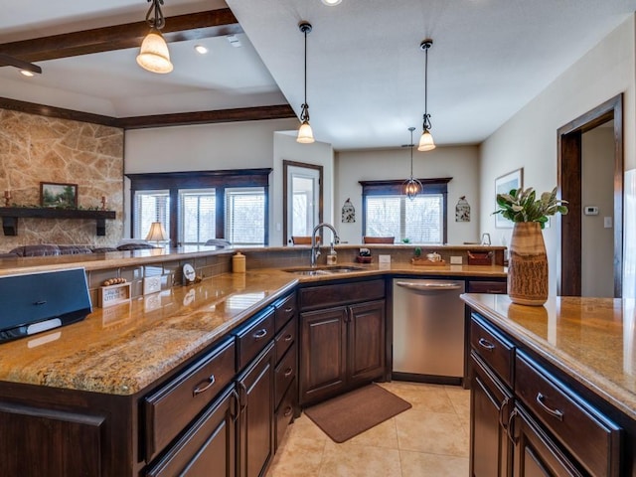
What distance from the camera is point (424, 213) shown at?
642 centimetres

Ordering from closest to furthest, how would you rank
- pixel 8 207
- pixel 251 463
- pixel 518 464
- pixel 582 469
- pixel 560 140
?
pixel 582 469
pixel 518 464
pixel 251 463
pixel 560 140
pixel 8 207

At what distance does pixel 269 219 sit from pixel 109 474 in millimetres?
4923

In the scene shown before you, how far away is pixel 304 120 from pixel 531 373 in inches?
90.0

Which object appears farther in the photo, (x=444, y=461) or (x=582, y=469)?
(x=444, y=461)

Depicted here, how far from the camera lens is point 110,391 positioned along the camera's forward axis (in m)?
0.63

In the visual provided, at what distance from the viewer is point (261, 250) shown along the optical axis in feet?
8.54

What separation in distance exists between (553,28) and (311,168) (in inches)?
148

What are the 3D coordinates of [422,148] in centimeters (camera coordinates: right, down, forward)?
(97, -83, 285)

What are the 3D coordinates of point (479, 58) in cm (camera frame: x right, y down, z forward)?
(153, -171, 294)

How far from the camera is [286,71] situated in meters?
3.24

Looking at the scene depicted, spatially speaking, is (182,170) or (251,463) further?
(182,170)

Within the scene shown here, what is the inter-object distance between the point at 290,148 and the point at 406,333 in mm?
3965

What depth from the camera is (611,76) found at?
97.9 inches

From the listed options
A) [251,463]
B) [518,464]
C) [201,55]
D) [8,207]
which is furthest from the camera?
[8,207]

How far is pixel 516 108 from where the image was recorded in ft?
13.8

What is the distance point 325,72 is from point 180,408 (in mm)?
3310

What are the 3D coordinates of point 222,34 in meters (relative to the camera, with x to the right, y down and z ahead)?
(-0.97, -2.07, 3.14)

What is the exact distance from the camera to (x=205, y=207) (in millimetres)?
5914

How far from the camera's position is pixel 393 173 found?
649 cm

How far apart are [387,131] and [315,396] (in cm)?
443

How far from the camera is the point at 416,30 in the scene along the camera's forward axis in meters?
2.54

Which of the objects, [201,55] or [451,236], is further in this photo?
[451,236]
